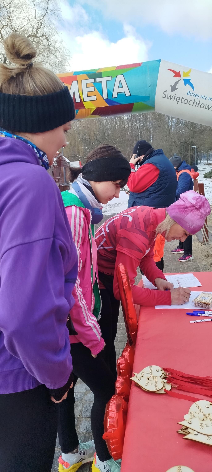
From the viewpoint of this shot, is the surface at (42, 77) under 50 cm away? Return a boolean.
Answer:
False
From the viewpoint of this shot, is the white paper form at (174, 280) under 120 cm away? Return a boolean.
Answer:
False
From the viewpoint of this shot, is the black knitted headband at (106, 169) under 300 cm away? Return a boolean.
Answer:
True
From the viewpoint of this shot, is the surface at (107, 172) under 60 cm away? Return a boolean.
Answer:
False
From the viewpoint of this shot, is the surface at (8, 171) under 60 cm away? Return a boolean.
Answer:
False
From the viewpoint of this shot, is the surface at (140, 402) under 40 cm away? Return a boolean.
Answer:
False
